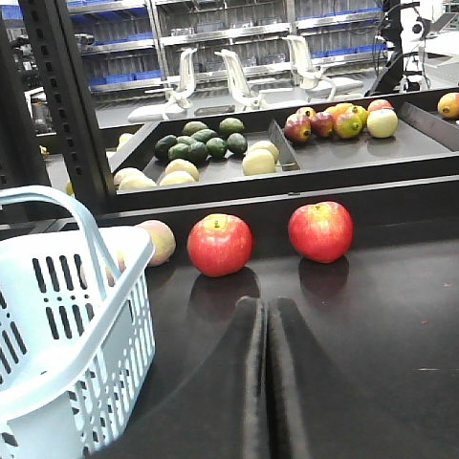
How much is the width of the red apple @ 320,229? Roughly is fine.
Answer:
4 inches
